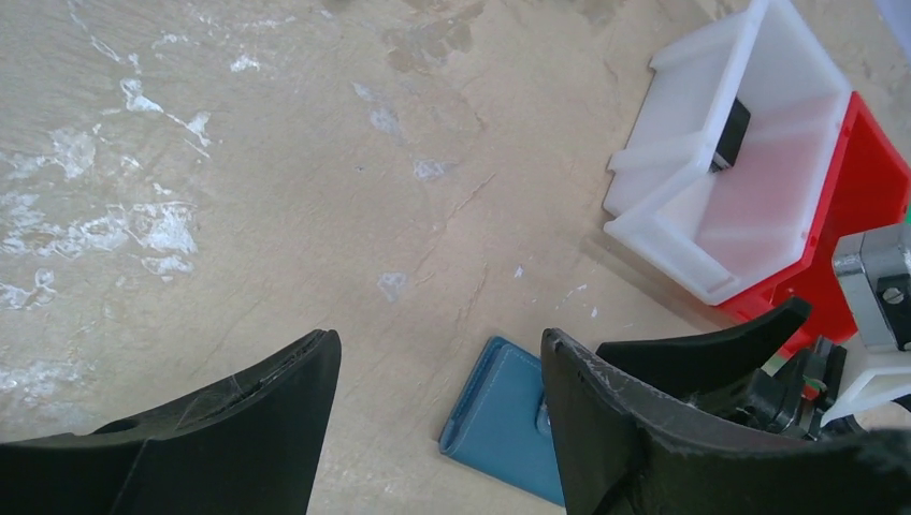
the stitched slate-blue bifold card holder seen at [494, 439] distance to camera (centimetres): 27.3
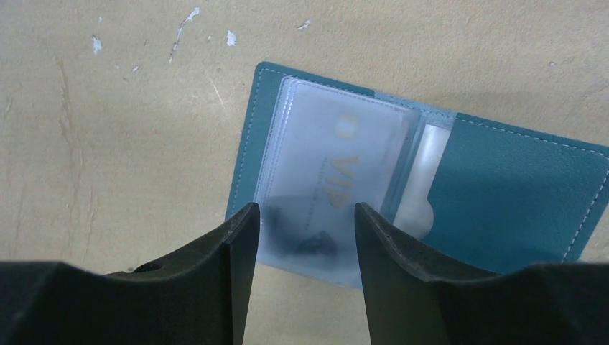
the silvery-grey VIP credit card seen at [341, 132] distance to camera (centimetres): 15.1
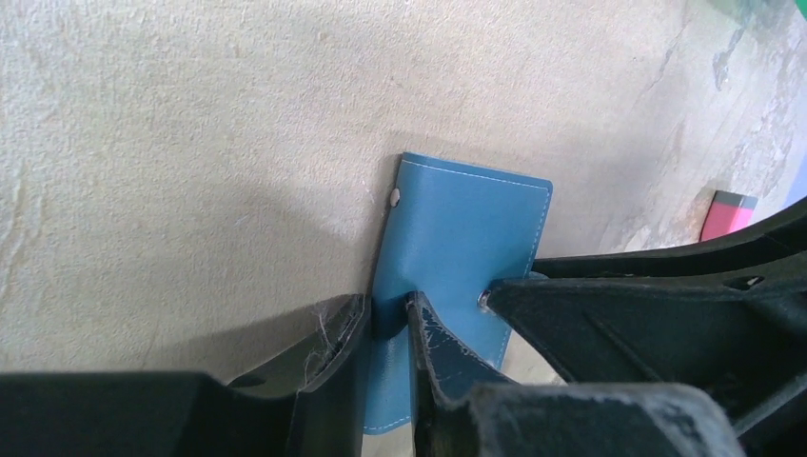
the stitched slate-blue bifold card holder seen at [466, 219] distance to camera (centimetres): 15.0
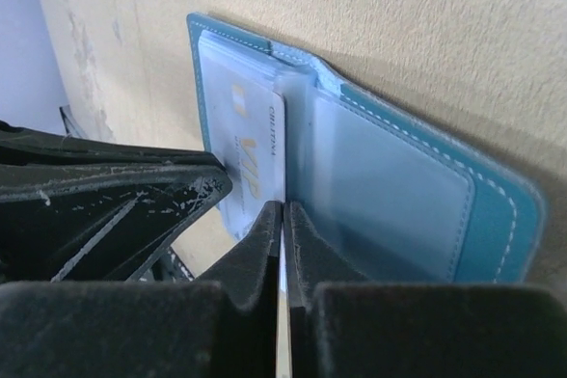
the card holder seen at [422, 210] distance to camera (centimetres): 10.4
